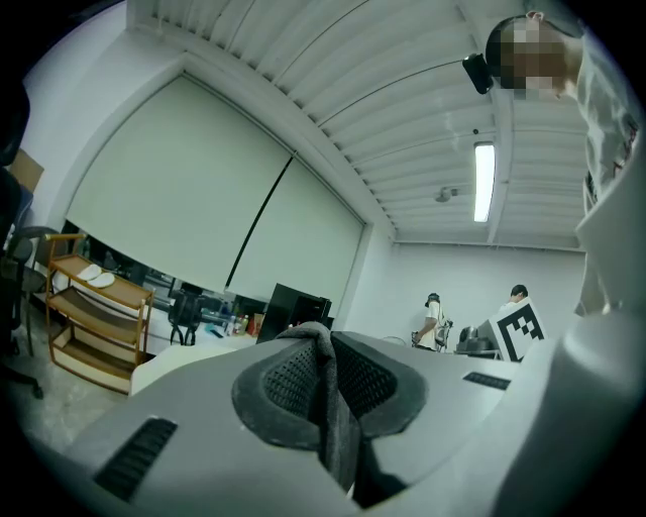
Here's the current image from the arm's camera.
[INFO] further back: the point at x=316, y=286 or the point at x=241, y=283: the point at x=316, y=286
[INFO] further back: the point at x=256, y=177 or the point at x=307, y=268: the point at x=307, y=268
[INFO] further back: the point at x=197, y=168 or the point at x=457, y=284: the point at x=457, y=284
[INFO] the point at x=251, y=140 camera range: 1.3 metres
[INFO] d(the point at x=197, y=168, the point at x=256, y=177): 0.6 metres
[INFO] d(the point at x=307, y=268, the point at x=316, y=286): 0.3 metres
